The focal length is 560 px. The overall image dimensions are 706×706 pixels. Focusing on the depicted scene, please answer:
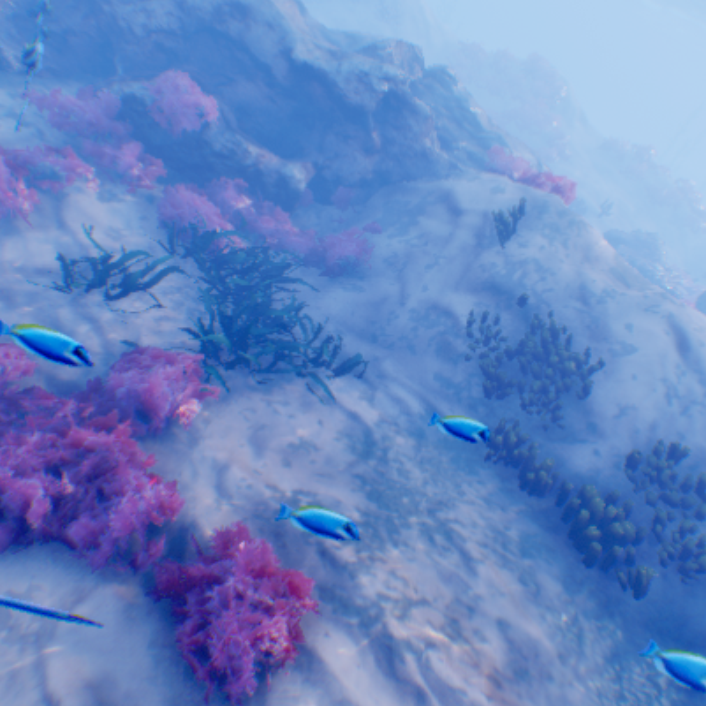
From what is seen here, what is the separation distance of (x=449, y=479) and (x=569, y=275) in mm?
5252

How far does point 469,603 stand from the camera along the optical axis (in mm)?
6711

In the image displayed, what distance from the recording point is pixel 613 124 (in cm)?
6613

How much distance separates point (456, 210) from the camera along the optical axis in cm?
1257

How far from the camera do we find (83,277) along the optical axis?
939cm

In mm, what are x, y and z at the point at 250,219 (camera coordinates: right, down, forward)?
(-2103, -2890, 12076)

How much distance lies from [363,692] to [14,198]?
8.65 metres

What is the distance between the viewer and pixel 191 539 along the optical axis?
623cm

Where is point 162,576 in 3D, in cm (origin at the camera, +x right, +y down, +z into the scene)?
(-173, 205, 585)

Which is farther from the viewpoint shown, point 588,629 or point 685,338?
point 685,338

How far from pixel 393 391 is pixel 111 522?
5.37 m

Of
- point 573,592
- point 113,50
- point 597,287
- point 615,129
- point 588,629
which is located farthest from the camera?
point 615,129

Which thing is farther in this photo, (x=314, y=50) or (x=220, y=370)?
(x=314, y=50)

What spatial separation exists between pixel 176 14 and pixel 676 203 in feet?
91.7

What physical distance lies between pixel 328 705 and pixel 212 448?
3635 millimetres

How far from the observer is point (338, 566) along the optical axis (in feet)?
22.0

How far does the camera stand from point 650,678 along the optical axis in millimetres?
6728

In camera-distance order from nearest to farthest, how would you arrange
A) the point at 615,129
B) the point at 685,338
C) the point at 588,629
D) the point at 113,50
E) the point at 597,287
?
the point at 588,629 < the point at 685,338 < the point at 597,287 < the point at 113,50 < the point at 615,129

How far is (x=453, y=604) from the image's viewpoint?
6.61m

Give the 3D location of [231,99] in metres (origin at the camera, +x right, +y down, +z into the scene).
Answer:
(-2.78, -5.96, 13.02)

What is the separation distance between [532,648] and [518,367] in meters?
5.26

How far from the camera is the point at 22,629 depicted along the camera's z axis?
5463 mm

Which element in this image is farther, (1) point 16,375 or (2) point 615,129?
(2) point 615,129
